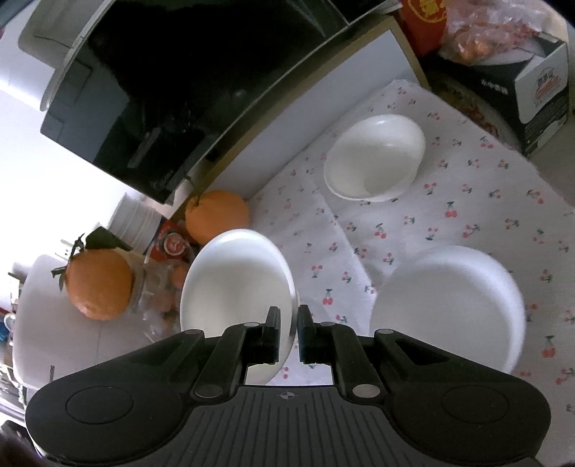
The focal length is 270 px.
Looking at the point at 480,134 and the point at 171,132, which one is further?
the point at 171,132

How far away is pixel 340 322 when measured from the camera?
9.83 inches

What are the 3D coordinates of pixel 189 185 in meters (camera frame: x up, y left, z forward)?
(0.113, 0.173, 0.441)

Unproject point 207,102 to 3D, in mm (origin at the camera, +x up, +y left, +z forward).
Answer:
(185, 102, 291)

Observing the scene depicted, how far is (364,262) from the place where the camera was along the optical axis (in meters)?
0.258

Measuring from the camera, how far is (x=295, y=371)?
10.16 inches

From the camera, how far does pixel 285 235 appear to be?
1.150 feet

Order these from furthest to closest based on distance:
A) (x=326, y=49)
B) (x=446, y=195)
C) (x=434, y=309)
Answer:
1. (x=326, y=49)
2. (x=446, y=195)
3. (x=434, y=309)

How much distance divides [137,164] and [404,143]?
1.107 ft

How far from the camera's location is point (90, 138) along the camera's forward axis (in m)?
0.262

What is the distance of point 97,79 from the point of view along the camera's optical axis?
0.705 ft

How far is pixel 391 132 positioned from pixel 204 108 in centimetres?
22.8

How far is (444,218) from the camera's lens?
219 millimetres

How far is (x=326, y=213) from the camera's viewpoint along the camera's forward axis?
0.319m

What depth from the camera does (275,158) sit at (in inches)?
16.19

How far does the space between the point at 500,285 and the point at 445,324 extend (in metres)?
0.057

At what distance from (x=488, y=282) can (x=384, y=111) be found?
0.861ft

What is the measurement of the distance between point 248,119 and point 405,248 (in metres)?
0.302

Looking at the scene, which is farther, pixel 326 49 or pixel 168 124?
pixel 326 49

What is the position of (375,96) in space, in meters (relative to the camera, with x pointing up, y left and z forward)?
(0.228, -0.129, 0.339)

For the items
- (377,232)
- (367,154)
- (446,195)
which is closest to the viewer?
(446,195)

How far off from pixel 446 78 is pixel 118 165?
25.97 inches

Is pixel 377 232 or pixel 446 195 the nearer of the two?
pixel 446 195
